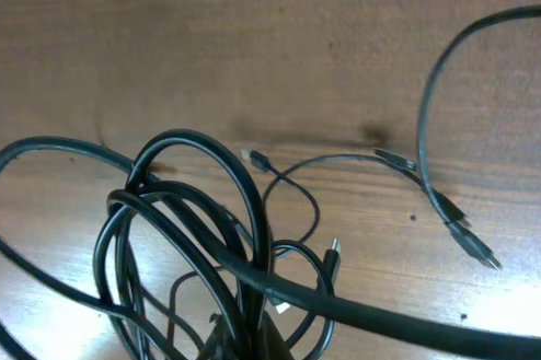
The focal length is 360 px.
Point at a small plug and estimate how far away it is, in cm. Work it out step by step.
Pixel: (475, 247)
Opposite edges: (448, 223), (499, 269)
Span in the image = sqrt((499 - 448)**2 + (269 - 223)**2) = 69 px
Physical span ~ 5.3 cm
Distance from the camera = focal length * physical span / span in the image = 360 * 5.3 / 69 = 27.7 cm
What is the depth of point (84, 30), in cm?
36.7
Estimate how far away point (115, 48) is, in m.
0.359
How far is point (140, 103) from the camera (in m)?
0.360
